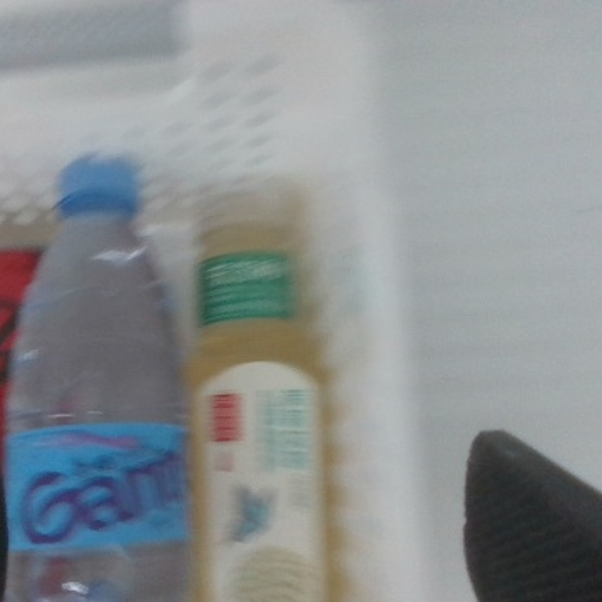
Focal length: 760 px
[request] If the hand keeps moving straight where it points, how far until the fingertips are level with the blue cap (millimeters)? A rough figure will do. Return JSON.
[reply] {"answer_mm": 169}
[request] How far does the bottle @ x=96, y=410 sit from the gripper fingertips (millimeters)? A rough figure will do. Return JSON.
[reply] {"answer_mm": 128}
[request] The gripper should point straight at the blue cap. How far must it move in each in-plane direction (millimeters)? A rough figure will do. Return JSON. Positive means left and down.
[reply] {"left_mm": 43, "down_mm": -14}
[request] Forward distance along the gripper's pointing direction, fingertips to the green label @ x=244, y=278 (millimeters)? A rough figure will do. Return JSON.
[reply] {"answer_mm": 165}
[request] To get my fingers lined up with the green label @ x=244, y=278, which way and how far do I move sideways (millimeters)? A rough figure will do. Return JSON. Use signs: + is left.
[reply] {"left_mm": -9}
